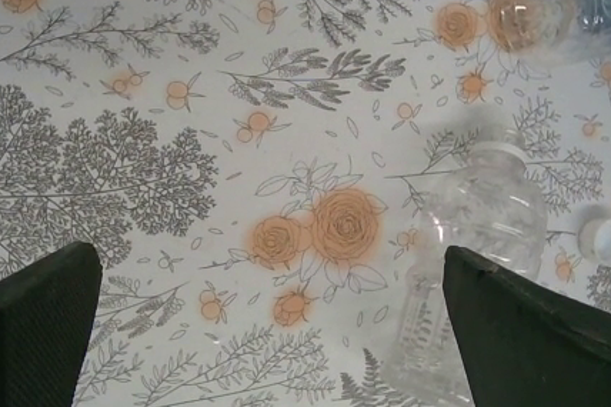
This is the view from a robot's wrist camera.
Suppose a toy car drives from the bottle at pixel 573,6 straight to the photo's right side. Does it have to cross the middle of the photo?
no
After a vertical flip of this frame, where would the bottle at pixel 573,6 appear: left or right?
right
